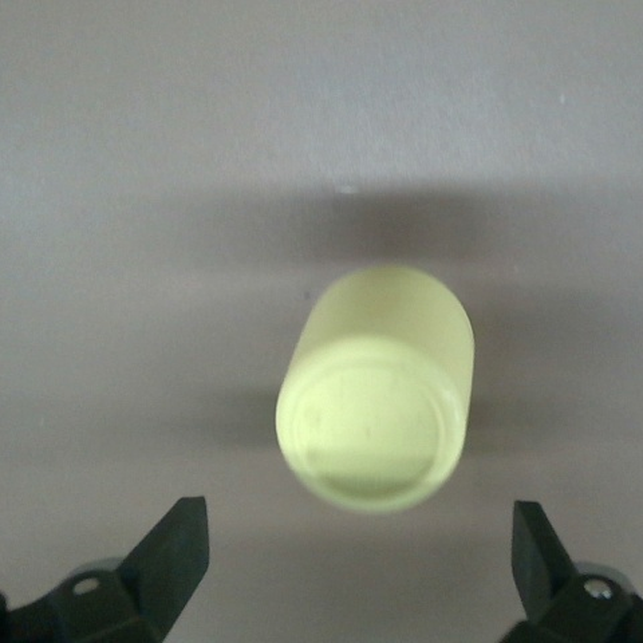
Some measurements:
> Please tell me the depth of the yellow cup as seen from the camera. Report lengths in cm. Answer in a sentence.
The distance from the camera to the yellow cup is 14.8 centimetres.
> For the yellow cup, is its width over 3 centimetres? (yes/no)
yes
